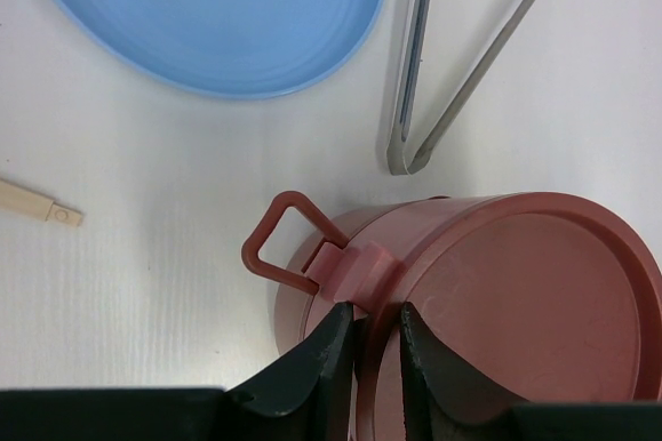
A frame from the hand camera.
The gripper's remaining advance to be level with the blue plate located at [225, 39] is 7 inches.
